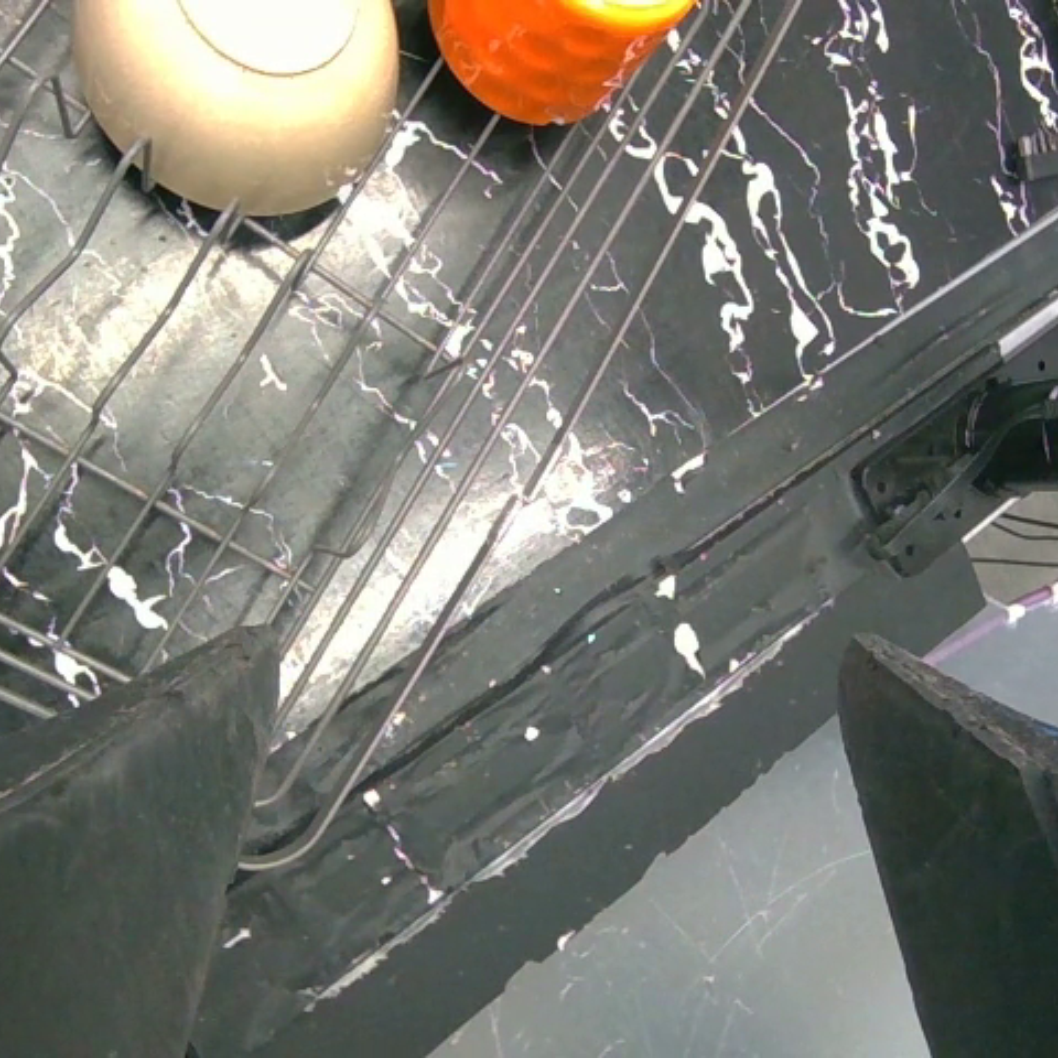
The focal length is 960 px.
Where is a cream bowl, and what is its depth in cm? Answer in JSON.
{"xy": [252, 82], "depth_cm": 30.3}
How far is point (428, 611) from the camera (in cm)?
42.1
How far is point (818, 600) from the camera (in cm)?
50.6
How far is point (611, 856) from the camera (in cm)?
45.8
